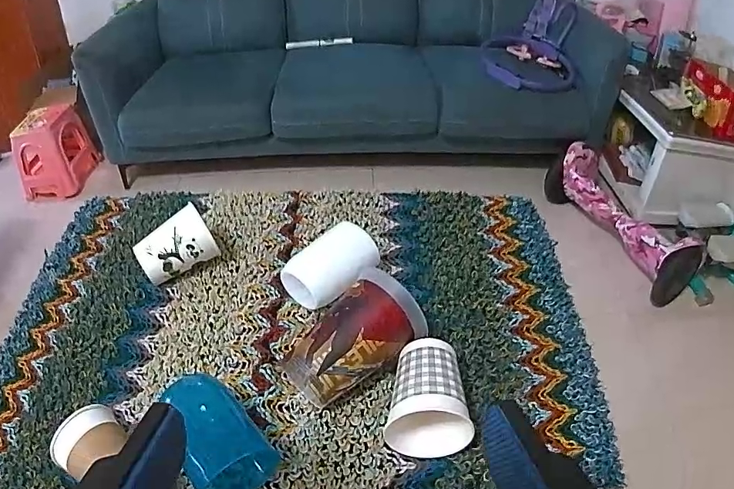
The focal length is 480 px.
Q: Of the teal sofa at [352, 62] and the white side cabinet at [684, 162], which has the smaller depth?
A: white side cabinet
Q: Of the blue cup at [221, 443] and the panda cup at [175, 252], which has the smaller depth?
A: blue cup
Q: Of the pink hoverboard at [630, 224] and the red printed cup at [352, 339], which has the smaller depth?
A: red printed cup
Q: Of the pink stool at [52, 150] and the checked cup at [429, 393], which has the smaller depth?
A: checked cup
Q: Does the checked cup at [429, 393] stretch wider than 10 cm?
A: No
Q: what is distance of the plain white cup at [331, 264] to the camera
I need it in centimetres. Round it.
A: 47
